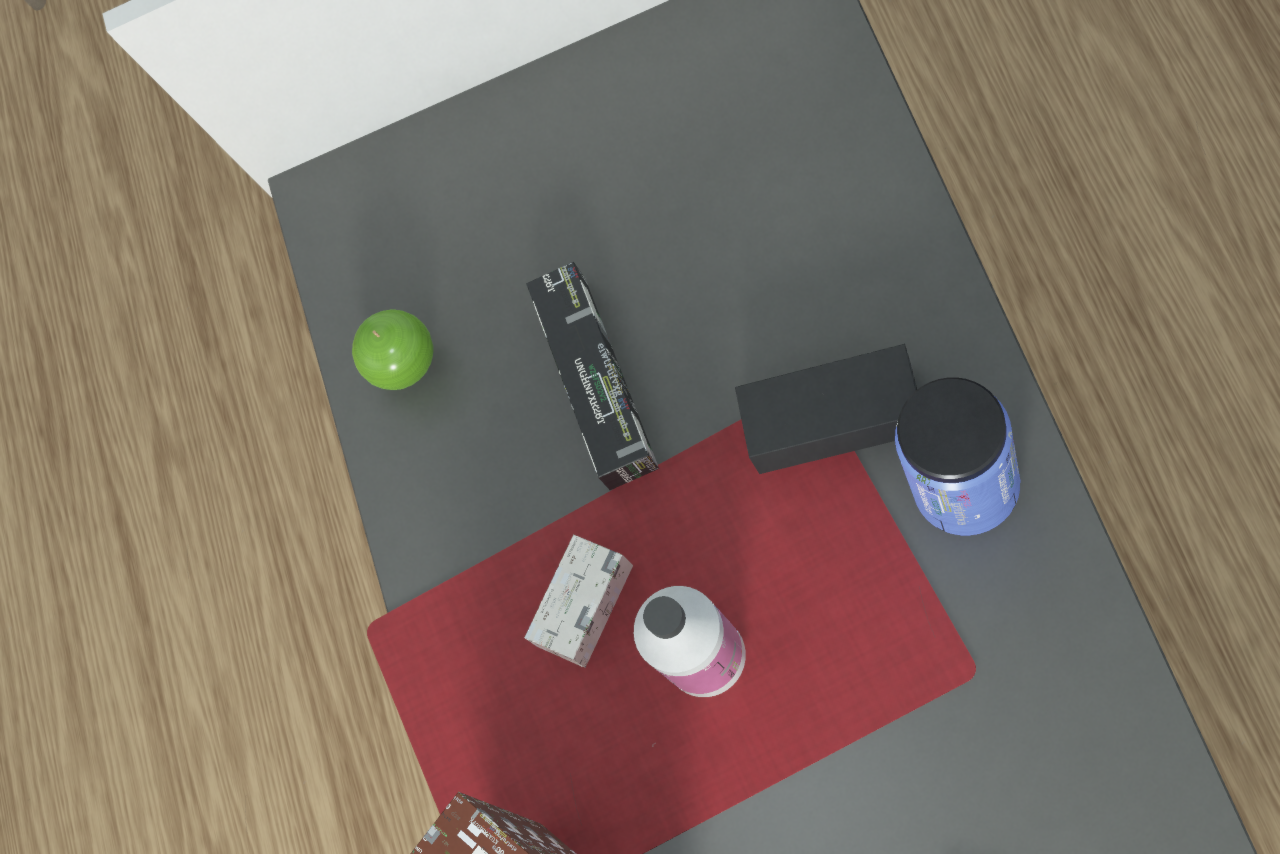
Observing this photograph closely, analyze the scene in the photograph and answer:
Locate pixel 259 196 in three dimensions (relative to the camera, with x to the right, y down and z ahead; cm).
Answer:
(-61.2, -37.1, 279.3)

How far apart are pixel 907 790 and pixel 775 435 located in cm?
30.4

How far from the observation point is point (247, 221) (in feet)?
9.129

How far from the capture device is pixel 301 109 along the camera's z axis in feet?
5.352

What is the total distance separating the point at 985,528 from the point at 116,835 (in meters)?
1.581

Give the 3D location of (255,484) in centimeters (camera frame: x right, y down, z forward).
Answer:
(-58.0, 8.7, 262.0)

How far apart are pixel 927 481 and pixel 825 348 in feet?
0.769

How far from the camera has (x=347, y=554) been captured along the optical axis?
2.543 m

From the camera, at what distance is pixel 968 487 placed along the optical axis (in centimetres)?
129.5

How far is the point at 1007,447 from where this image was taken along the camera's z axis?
1296mm

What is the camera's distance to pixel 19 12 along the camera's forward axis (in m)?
3.052

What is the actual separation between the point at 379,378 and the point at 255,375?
1191 millimetres

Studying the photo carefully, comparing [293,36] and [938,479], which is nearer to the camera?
[938,479]

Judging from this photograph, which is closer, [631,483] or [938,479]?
[938,479]

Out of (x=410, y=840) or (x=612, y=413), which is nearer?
(x=612, y=413)

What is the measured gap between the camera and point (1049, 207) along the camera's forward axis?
8.018 ft

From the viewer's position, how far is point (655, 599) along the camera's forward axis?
1.308 m
